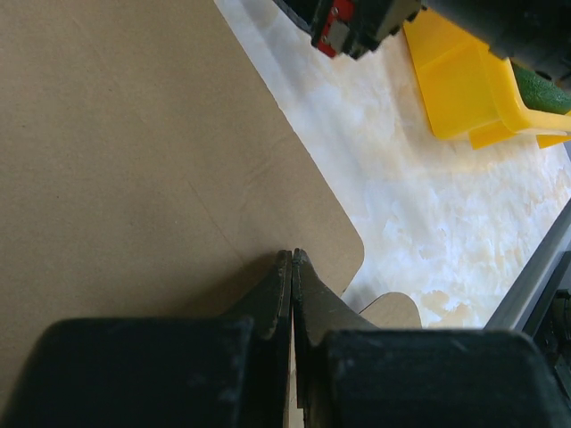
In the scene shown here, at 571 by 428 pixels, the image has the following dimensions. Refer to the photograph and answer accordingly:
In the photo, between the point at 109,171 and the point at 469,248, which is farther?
the point at 469,248

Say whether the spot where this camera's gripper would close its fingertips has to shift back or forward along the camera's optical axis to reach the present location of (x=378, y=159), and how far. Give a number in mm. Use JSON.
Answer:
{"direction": "forward", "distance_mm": 64}

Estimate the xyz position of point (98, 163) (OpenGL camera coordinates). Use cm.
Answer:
(-6.6, 1.8, -12.0)

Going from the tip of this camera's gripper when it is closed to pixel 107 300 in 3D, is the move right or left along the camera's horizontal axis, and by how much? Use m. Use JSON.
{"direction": "left", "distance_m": 0.061}

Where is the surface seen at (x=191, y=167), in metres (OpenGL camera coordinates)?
(-0.039, 0.019, -0.139)

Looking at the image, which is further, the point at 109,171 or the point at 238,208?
the point at 238,208

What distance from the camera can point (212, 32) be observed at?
0.158m

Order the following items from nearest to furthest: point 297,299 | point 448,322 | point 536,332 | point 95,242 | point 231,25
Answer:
1. point 297,299
2. point 95,242
3. point 231,25
4. point 448,322
5. point 536,332

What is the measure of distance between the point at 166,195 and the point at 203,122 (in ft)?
0.119

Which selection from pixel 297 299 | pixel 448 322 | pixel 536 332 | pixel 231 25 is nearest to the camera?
pixel 297 299

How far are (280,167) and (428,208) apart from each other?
0.401 feet

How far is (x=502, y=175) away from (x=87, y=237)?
0.334 meters

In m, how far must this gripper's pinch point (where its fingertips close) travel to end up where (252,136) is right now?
0.058

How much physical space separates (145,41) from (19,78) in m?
0.048

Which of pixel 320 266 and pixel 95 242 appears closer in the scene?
pixel 95 242

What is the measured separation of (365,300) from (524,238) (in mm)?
219

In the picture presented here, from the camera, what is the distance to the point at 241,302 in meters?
0.090

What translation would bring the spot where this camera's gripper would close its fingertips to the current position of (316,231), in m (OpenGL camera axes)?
(0.012, 0.011, -0.018)

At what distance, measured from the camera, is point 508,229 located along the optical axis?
29.9 centimetres

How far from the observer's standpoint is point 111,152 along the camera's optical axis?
0.405 ft

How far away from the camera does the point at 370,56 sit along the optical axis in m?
0.232

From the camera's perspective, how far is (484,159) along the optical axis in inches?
11.79

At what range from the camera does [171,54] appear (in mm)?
145

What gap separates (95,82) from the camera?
0.411 ft

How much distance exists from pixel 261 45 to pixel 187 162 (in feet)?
0.267

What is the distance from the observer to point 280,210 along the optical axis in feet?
0.518

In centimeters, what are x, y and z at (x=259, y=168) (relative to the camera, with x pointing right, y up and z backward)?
(-1.4, 2.0, -15.6)
